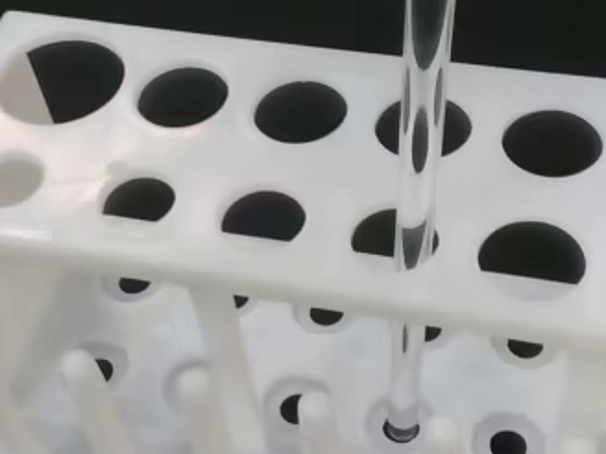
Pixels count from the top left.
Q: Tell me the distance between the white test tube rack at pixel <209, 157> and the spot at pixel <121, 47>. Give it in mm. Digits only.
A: 44
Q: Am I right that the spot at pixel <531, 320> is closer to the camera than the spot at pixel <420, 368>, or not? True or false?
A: True
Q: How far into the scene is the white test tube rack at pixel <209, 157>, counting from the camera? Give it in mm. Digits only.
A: 250
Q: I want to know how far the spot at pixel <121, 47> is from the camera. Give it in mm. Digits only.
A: 275
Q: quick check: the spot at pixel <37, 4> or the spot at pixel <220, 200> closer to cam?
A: spot at pixel <220, 200>
